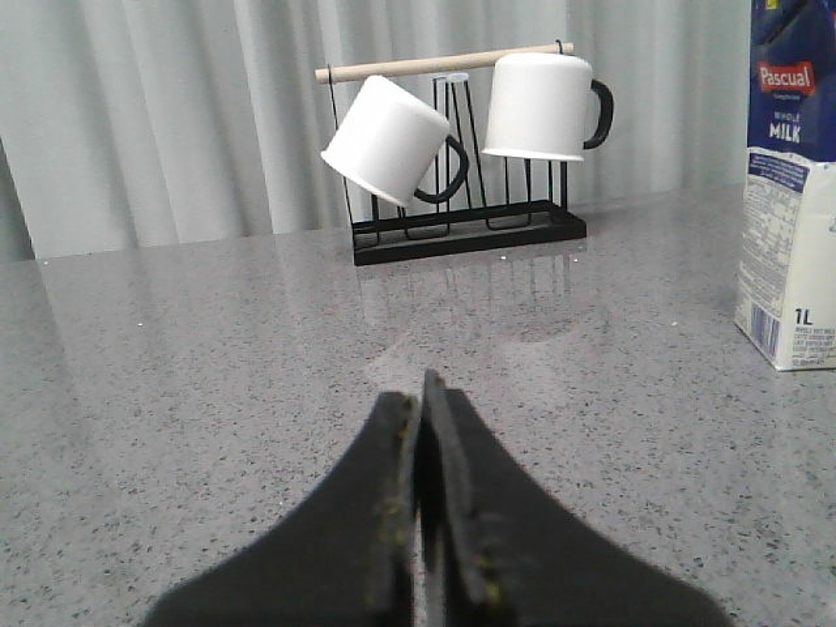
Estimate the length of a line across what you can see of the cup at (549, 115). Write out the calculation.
Real span ~ 8.5 cm
Endpoints: (545, 158), (557, 55)
Apparent span = sqrt((557 - 545)**2 + (158 - 55)**2) = 104 px
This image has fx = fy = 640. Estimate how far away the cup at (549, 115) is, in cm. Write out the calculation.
Distance from the camera = focal length * real span / apparent span = 640 * 8.5 / 104 = 52.3 cm
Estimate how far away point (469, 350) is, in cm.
40.7
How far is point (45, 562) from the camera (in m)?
0.26
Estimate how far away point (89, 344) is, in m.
0.49
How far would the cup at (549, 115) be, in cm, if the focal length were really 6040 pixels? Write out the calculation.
Distance from the camera = focal length * real span / apparent span = 6040 * 8.5 / 104 = 493.7 cm
